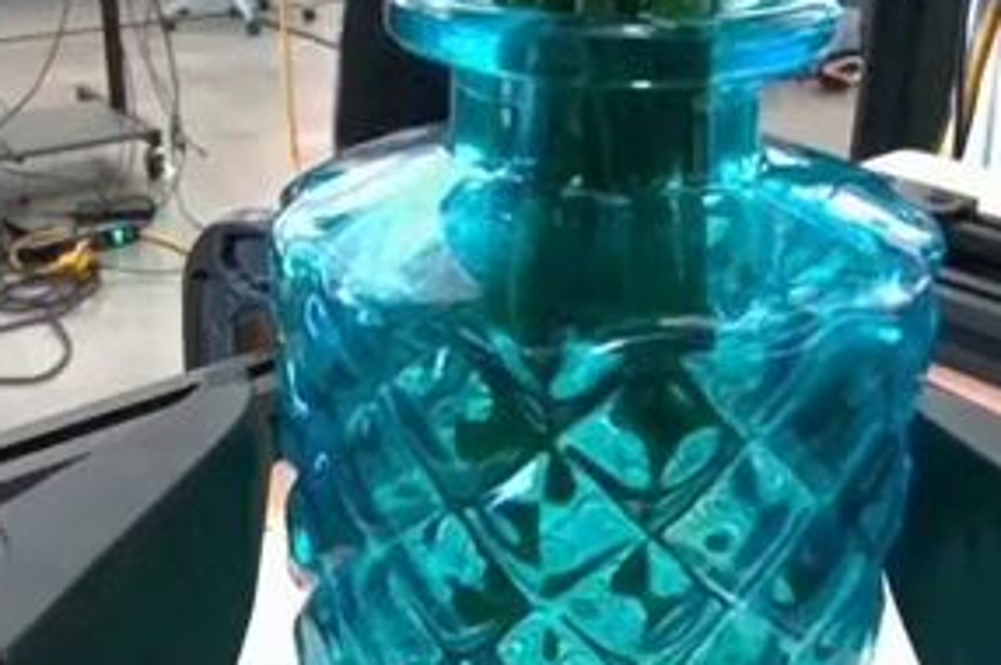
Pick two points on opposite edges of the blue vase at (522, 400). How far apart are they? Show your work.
Physical span: about 5.0 cm
Endpoints: (285, 400), (915, 400)
Span in the image = 915 - 285 = 630 px
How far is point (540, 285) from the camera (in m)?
0.082
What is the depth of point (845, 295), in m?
0.083
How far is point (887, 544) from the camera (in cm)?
9.1
